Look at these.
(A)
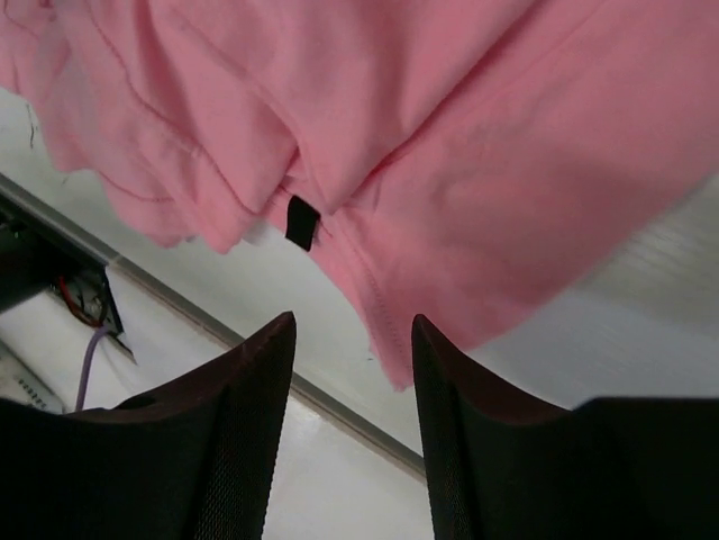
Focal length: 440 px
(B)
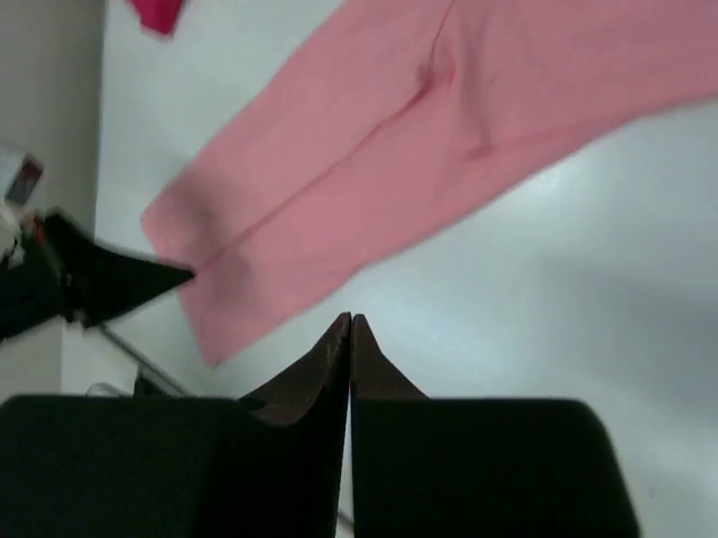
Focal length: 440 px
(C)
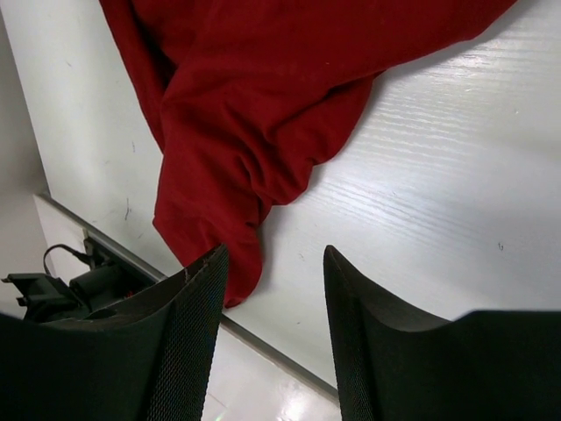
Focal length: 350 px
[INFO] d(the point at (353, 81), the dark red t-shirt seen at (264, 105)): 6.5 cm
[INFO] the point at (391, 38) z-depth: 16.4 cm
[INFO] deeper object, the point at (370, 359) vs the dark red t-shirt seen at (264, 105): The dark red t-shirt seen at (264, 105)
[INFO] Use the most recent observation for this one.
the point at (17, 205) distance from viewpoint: 63.8 cm
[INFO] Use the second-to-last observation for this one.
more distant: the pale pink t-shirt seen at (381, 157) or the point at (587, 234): The pale pink t-shirt seen at (381, 157)
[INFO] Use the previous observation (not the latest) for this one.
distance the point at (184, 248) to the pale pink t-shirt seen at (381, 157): 27.7 cm
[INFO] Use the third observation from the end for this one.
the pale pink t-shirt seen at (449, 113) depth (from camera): 14.1 cm
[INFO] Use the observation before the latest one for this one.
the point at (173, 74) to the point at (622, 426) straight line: 52.4 cm
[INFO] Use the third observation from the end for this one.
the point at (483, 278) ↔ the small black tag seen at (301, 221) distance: 8.4 cm
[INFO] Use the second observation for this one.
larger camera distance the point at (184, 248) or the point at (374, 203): The point at (184, 248)
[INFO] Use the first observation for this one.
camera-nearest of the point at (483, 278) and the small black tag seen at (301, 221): The point at (483, 278)
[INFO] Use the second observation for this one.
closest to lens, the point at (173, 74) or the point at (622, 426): The point at (622, 426)
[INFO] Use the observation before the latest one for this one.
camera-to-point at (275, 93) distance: 40.1 cm
